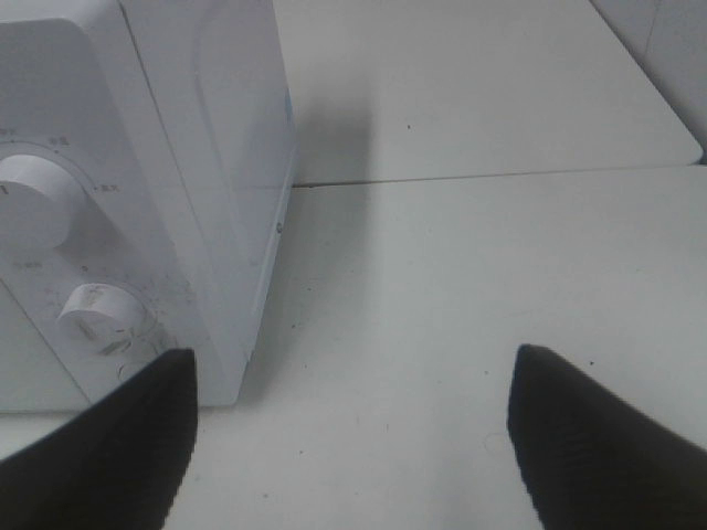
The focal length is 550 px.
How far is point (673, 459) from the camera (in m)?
0.075
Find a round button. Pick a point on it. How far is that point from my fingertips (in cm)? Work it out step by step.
Where the fingertips would meet: at (354, 387), depth ≈ 12.0 cm
Round button: at (42, 199), depth ≈ 21.8 cm
Ahead = object depth − fingertip depth = 21.8 − 12.0 = 9.8 cm
Right of the fingertips ≈ -12.2 cm
Down from the fingertips ≈ -4.9 cm
Total distance = √(ahead² + right² + down²) = √(9.8² + (-12.2)² + (-4.9)²) = 16.4 cm
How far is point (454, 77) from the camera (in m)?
0.693
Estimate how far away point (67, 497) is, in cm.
6.7
